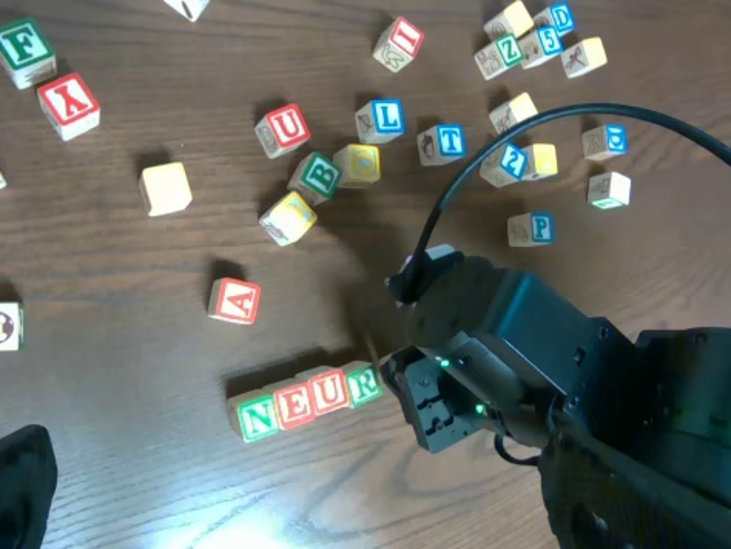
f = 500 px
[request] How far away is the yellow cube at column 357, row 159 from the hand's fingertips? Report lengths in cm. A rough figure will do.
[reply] It measures 36cm.
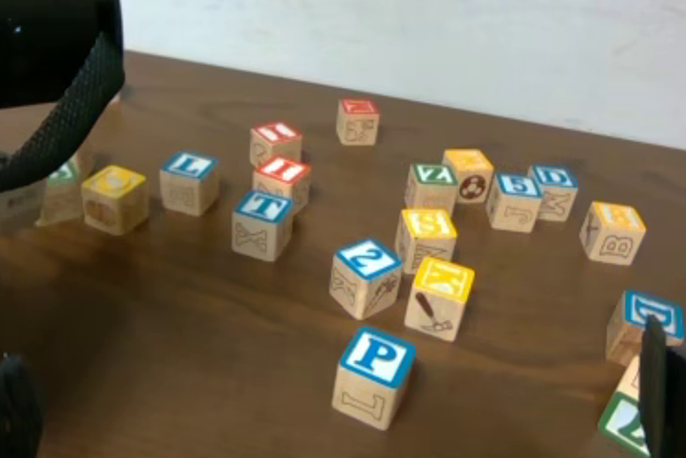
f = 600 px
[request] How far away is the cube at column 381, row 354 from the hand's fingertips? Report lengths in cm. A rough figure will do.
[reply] It measures 19cm.
